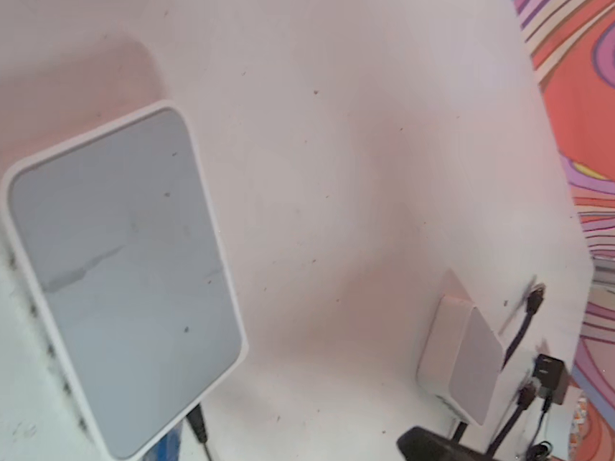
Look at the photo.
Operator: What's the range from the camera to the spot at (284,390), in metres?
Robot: Around 0.260 metres.
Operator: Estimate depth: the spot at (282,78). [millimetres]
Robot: Roughly 227 millimetres from the viewpoint.
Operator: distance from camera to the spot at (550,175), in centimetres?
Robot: Roughly 59.6 centimetres.
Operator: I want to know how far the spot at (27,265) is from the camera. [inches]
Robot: The depth is 4.8 inches.
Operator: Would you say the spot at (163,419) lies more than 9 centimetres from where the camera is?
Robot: yes
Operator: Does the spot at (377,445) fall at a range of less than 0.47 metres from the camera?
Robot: yes
